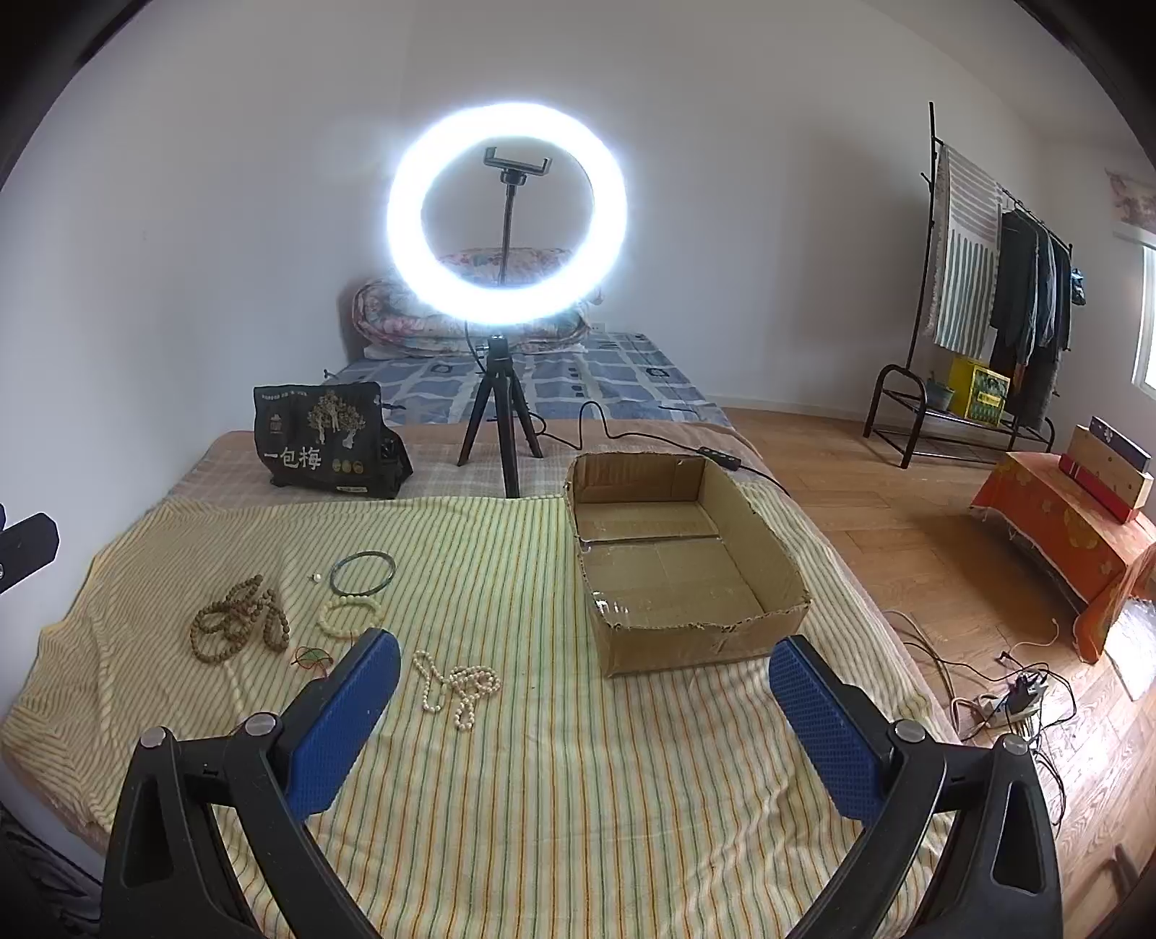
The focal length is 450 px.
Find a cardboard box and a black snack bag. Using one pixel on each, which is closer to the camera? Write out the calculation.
Cardboard box: pixel (688, 578), depth ≈ 41.2 cm
Black snack bag: pixel (315, 435), depth ≈ 50.5 cm
Compare the depths: 41.2 < 50.5
Closer to the camera: cardboard box
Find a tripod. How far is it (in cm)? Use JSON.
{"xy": [499, 379], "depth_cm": 51.9}
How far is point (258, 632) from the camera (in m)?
0.320
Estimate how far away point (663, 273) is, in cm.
160.7
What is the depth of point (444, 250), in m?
1.440
